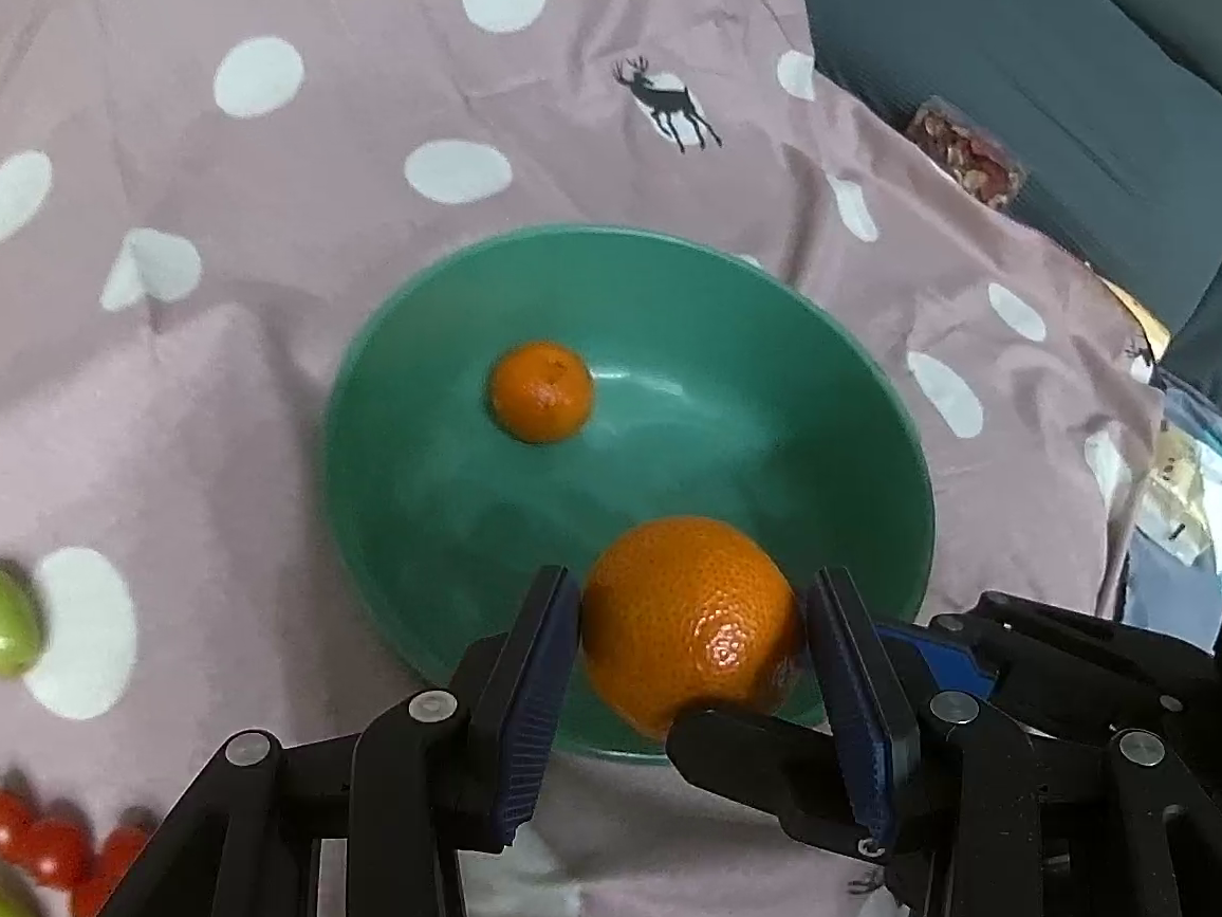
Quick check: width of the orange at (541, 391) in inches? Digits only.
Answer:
1.7
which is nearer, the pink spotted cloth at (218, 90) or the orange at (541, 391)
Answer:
orange
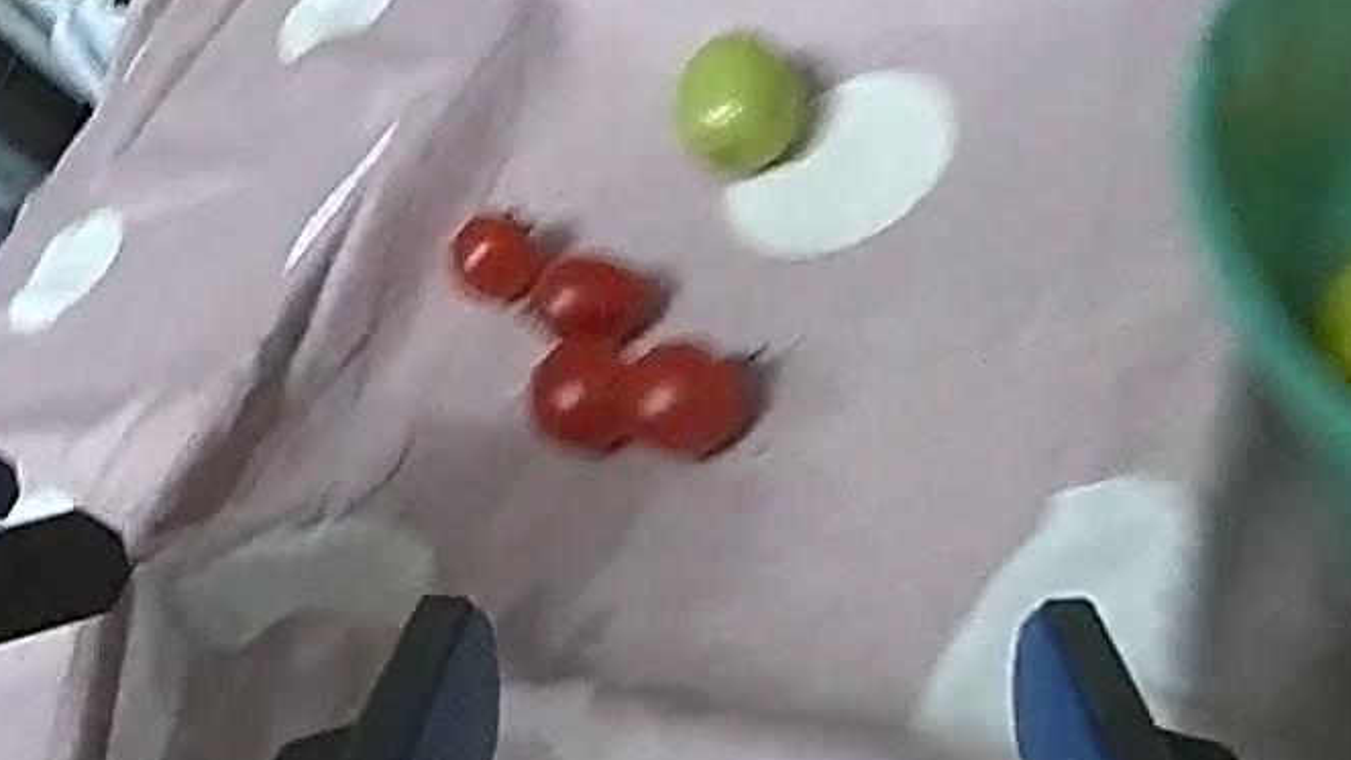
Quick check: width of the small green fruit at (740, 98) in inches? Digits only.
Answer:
1.6
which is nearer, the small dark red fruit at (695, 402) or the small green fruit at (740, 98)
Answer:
small dark red fruit
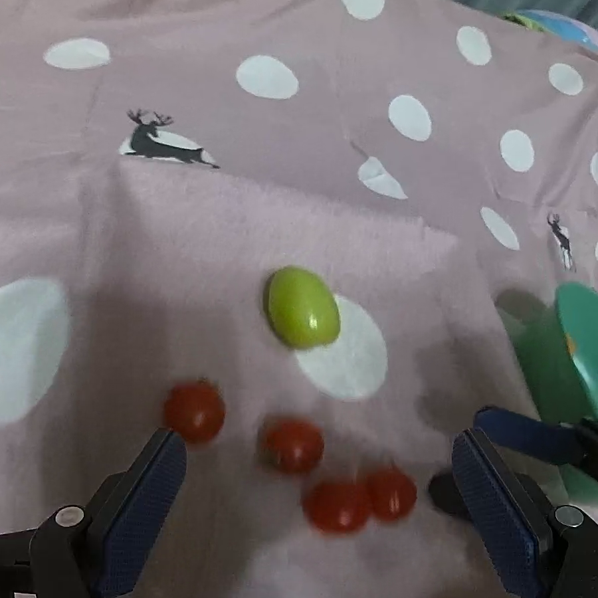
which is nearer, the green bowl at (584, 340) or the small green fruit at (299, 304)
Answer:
small green fruit
